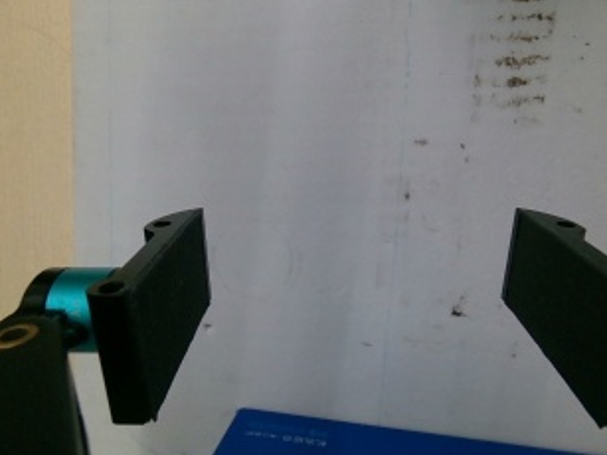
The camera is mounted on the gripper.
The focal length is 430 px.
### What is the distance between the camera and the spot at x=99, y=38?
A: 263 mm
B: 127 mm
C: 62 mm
A

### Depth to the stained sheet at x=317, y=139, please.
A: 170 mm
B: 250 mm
B

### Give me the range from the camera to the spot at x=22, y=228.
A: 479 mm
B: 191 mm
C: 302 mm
C

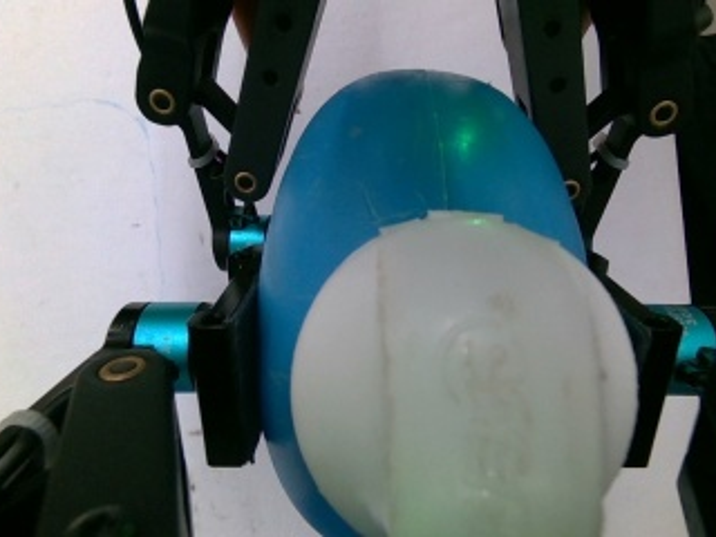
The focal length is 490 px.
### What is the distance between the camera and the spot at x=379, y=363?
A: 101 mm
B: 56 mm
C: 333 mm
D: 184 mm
B

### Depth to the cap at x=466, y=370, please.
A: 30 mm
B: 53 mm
B

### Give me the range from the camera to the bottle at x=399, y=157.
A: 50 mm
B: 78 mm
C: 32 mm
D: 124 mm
B

